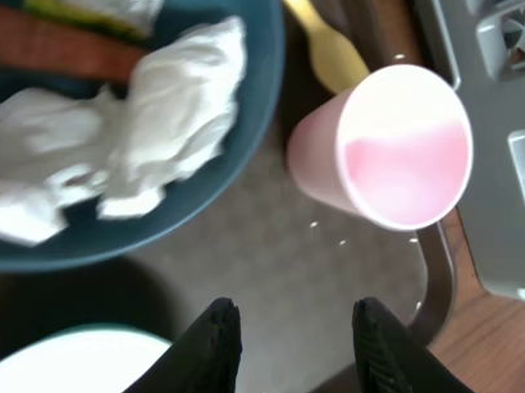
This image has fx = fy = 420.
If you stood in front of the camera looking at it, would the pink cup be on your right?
no
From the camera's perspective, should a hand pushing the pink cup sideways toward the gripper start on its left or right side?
right
